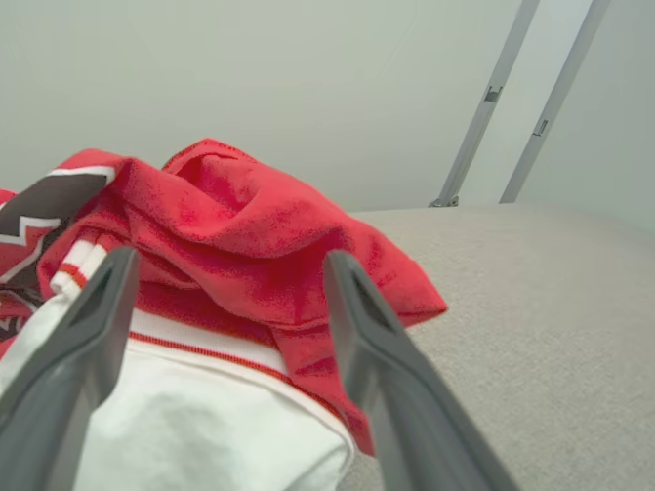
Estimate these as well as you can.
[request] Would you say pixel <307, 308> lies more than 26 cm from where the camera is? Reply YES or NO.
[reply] NO
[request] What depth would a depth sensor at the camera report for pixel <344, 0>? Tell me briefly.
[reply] It's about 74.8 cm away.
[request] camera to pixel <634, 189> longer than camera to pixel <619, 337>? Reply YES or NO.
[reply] YES
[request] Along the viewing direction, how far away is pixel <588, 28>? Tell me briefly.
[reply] I'd estimate 102.1 cm.
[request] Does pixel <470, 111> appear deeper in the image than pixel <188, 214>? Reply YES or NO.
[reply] YES
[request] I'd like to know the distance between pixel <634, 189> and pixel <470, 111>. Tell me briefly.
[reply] Straight line: 34.7 cm.
